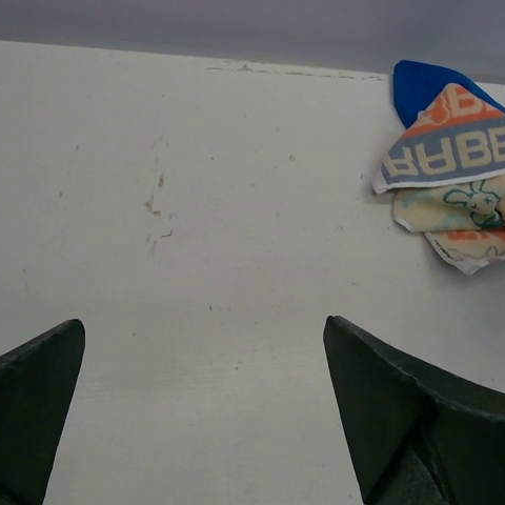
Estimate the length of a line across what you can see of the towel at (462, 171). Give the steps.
Real span ≈ 16.1 cm
Edges: (422, 232), (504, 109)
Span in the image = √((504 - 422)² + (232 - 109)²) = 148 px
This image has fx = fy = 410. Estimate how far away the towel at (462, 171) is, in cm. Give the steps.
Distance from the camera = focal length × real span / span in the image = 410 × 16.1 / 148 = 44.6 cm
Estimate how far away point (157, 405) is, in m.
0.361
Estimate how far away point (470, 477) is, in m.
0.064
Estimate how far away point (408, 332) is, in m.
0.428
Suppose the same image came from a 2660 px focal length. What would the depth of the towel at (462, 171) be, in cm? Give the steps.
Distance from the camera = focal length × real span / span in the image = 2660 × 16.1 / 148 = 289.4 cm
